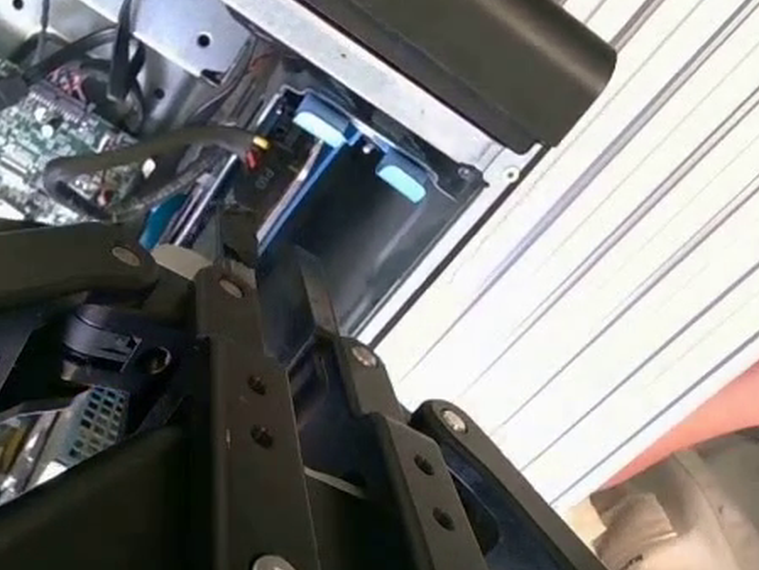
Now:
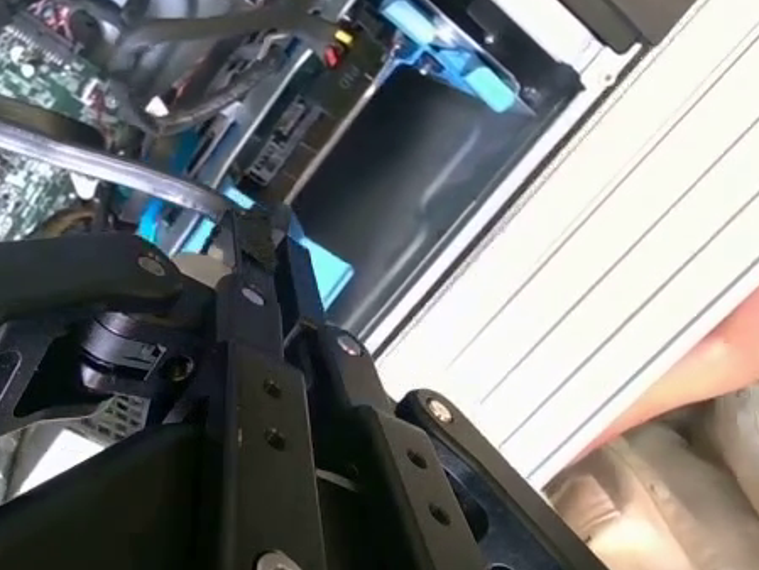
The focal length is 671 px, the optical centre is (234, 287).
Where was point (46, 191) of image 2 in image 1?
hidden
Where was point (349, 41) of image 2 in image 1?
[265, 146]
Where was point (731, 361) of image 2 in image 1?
out of view
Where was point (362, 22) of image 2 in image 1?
[283, 125]
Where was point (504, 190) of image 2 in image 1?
[418, 275]
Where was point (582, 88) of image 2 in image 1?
[486, 184]
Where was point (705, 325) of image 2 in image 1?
[752, 356]
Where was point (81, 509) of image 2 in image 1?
on the gripper
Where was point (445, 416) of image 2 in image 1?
on the gripper
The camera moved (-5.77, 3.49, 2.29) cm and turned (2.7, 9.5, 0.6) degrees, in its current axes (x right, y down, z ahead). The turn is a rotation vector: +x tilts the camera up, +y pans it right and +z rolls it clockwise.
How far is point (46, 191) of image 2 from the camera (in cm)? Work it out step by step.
Same point in image 1: hidden, so can't triangulate
Depth ≈ 33.5 cm
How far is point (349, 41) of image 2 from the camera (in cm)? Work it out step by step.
Same point in image 1: (265, 146)
Lens distortion: small
Corrected for the turn = (265, 146) rotated by (-2.7, -9.5, -0.6) degrees = (152, 178)
Shift in x = 152 − 349 = -197 px
Pixels from centre = 152 − 234 = -82 px
Depth = (focal length × move right − pixels from centre × move ahead) ÷ shift = (671 × (-5.77) − (-82) × 2.29) ÷ (-197) = (-3871.67 − (-187.78)) ÷ (-197) = -3683.89 ÷ (-197) = 18.7 cm
